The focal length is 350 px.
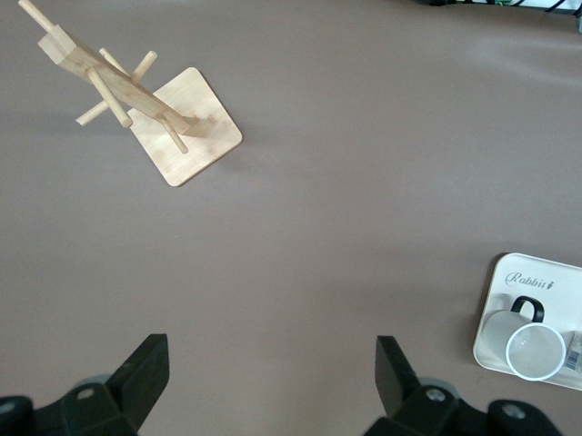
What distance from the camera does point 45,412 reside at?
103mm

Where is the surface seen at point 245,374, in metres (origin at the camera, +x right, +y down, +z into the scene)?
(-0.092, 0.290, 0.665)

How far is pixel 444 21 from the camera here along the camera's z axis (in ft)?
2.038

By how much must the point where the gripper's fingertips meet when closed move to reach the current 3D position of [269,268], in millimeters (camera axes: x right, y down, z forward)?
(-34, 24, 488)

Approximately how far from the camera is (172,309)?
2.168 feet

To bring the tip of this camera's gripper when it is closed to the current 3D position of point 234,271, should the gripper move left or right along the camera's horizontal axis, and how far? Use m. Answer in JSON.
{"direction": "left", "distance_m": 0.100}

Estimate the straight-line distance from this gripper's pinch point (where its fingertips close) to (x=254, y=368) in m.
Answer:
0.547

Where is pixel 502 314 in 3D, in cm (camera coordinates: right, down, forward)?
(37.4, 16.6, 62.6)

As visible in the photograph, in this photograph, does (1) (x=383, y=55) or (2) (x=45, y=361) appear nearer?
(1) (x=383, y=55)

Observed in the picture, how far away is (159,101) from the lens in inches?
19.53

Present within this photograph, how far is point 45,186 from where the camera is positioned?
65.3cm

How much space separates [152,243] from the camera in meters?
0.655

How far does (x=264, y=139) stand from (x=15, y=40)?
487 mm

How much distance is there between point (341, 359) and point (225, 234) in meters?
0.317

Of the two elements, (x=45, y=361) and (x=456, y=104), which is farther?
(x=45, y=361)

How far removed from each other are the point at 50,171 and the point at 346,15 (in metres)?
0.612

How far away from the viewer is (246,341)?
66.1 cm

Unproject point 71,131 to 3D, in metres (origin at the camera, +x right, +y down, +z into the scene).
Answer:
(-0.412, -0.168, 0.646)

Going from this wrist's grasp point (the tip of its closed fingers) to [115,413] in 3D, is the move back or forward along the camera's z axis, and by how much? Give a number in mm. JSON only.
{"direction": "back", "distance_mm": 73}

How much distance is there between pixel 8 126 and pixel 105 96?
0.485 metres

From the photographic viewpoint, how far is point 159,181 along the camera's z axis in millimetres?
648

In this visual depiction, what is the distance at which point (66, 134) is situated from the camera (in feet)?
2.122

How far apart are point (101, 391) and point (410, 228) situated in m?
0.604

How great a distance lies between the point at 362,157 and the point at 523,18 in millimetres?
372
